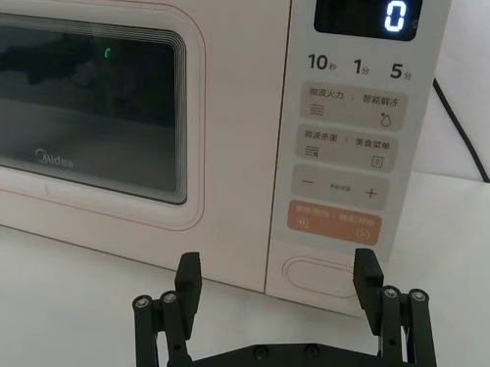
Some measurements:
I need the length of the button at (356, 190). [cm] Answer: 5.8
